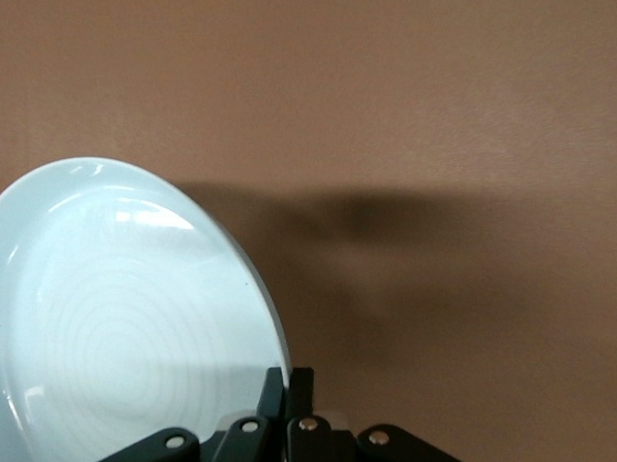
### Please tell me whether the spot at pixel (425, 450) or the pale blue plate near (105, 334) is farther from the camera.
the pale blue plate near (105, 334)

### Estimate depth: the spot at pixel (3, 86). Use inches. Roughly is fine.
~13 inches

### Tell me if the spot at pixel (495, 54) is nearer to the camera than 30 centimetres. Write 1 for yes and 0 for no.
1

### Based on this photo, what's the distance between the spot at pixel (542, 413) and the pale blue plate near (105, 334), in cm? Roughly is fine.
~24 centimetres

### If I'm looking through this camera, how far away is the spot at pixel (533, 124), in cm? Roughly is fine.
~23 centimetres

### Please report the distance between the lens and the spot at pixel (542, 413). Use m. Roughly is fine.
~0.24 metres

